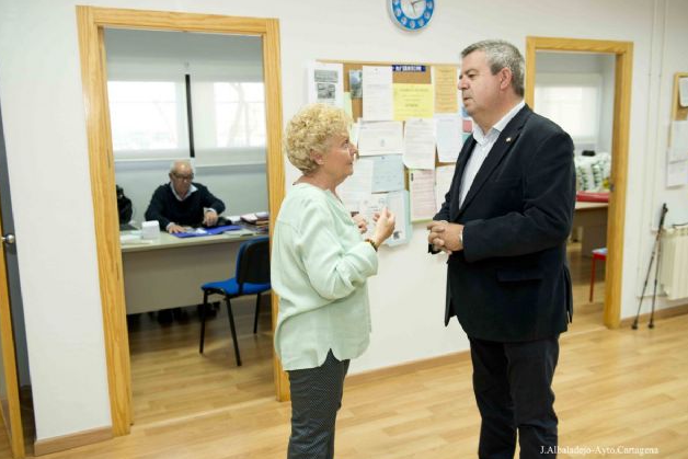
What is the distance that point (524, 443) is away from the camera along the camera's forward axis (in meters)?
1.91

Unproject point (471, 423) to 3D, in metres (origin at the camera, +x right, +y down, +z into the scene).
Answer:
(0.64, 0.97, 2.92)

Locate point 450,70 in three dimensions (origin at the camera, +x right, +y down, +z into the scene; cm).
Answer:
(63, -94, 345)

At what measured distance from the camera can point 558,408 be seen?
10.0ft

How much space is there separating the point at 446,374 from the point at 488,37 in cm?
207

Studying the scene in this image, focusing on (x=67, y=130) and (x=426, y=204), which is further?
(x=426, y=204)

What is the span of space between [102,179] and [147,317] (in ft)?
8.20

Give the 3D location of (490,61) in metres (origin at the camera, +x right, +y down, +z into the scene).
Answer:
(0.46, -0.53, 1.84)

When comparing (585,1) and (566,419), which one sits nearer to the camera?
(566,419)

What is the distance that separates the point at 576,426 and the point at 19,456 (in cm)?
263

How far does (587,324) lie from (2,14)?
4169 mm

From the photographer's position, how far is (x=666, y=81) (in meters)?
4.22

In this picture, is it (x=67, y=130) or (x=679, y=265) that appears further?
(x=679, y=265)

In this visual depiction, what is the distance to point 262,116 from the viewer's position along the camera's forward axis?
6.59 meters

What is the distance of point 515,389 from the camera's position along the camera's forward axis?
1.89m

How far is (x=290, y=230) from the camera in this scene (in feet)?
5.50

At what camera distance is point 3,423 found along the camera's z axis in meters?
3.07

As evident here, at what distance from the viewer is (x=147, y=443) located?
2.83 m

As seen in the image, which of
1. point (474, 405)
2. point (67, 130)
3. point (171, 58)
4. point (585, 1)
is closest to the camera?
point (67, 130)

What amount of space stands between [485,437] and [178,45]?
530cm

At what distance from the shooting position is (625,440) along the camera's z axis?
2681 millimetres

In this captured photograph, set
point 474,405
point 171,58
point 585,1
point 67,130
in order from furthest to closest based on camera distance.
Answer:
point 171,58 > point 585,1 > point 474,405 > point 67,130

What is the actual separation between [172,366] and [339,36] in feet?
7.74
